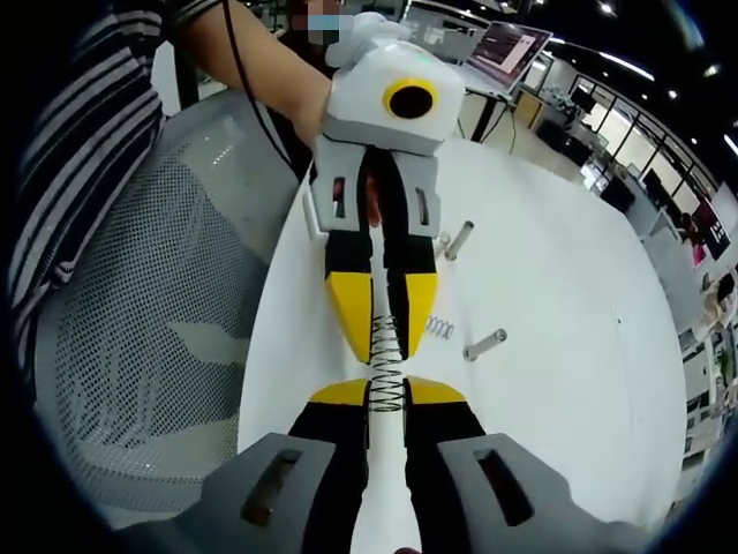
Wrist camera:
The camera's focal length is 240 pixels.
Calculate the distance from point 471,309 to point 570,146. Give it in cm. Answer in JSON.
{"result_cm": 544.5}
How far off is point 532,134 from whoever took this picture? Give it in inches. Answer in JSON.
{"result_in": 144.6}
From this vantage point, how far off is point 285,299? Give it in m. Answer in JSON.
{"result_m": 0.227}
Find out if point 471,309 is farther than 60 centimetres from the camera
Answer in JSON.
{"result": false}
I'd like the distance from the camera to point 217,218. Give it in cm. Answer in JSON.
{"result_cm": 20.4}
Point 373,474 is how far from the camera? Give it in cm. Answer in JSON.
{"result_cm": 14.9}
